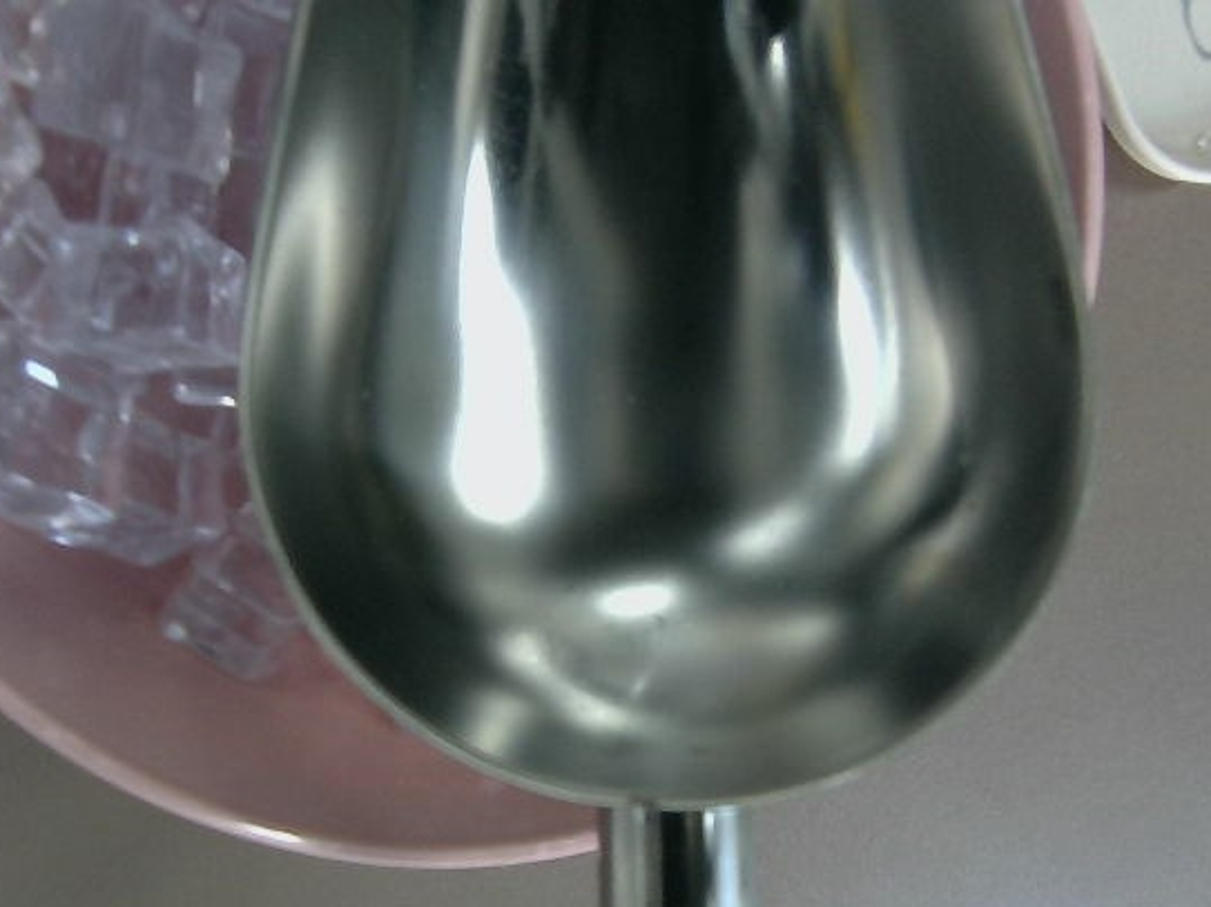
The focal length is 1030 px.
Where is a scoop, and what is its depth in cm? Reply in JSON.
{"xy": [665, 411], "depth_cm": 13.4}
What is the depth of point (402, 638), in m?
0.12
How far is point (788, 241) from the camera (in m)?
0.13
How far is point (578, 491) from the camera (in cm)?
13.2
